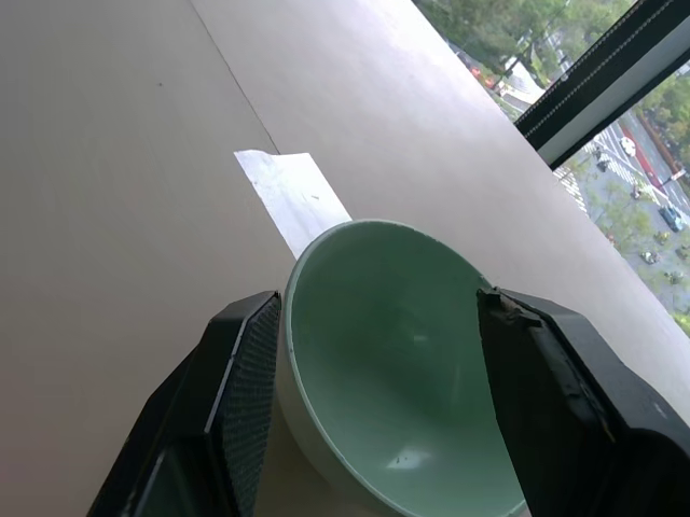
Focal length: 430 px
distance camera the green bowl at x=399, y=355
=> Approximately 21.3 cm
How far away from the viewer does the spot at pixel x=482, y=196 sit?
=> Approximately 41.4 cm
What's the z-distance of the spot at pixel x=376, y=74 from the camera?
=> Approximately 43.5 cm
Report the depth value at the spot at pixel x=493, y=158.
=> Approximately 48.6 cm
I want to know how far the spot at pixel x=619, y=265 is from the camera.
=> Approximately 52.5 cm
